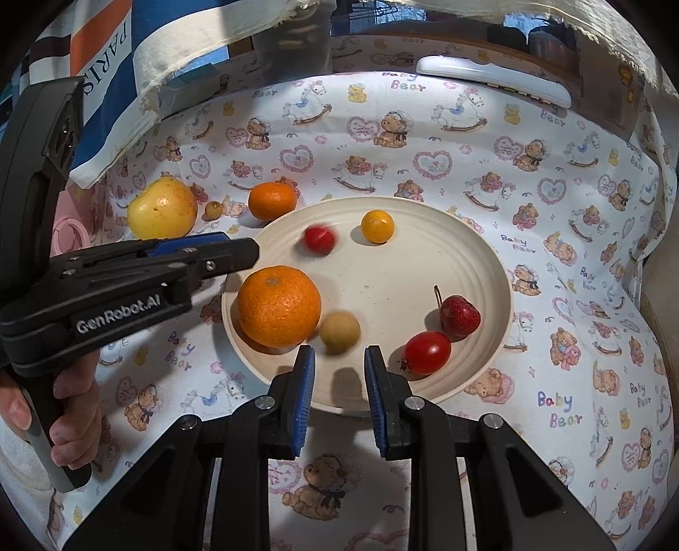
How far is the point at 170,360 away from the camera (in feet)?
0.513

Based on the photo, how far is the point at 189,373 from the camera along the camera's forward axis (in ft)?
0.488

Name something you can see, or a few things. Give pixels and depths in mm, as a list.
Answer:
- plate (487,263): 172 mm
- big orange (278,305): 131 mm
- blurred tan fruit (339,333): 142 mm

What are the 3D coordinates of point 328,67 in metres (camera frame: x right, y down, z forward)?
(-0.012, -0.228, 0.201)

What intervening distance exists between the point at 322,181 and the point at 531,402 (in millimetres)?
265

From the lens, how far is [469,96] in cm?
14.8

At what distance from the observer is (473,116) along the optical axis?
0.158m

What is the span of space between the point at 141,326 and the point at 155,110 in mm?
231

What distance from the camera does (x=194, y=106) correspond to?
22.0cm

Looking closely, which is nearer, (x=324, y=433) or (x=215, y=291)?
(x=324, y=433)

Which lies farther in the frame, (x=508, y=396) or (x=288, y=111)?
(x=288, y=111)

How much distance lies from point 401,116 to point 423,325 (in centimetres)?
16.6

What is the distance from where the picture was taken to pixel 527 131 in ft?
0.489

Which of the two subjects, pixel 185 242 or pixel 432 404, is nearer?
pixel 432 404

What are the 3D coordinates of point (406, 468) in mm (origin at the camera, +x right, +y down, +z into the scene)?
(33, 91, 103)

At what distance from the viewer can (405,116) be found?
0.177 m

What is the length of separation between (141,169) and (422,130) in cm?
36.8

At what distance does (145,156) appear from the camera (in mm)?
253
